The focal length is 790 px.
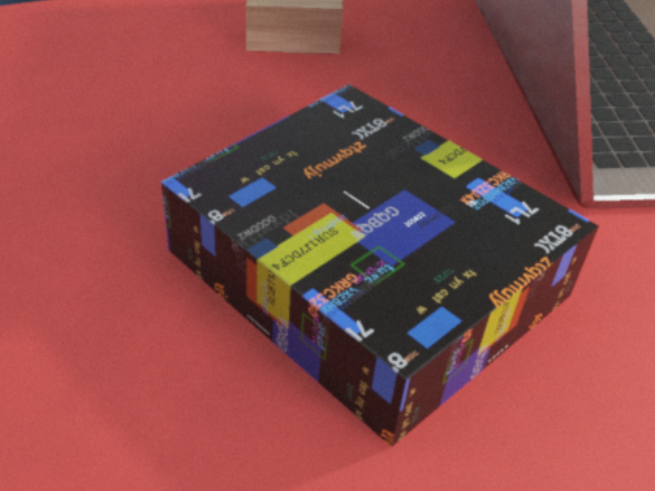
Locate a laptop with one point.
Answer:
(650,80)

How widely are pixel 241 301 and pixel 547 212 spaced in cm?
18.6

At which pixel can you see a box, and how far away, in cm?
[375, 253], 44.1 cm

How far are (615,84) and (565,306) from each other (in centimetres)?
25.1

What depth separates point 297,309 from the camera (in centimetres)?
42.6

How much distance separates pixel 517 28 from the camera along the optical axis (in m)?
0.625

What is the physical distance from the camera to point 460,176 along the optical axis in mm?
495

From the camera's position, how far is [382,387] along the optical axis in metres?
0.400

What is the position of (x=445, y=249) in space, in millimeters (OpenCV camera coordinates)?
(65, 2, 447)

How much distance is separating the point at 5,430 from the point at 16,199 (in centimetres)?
19.5

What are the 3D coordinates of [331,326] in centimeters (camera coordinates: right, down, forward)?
(0.2, 4.2, 40.8)

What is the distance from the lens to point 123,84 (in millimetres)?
659

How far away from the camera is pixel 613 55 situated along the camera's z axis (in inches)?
27.75

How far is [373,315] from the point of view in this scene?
40.8 centimetres

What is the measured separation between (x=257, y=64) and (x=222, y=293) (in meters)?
0.278

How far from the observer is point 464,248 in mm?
449
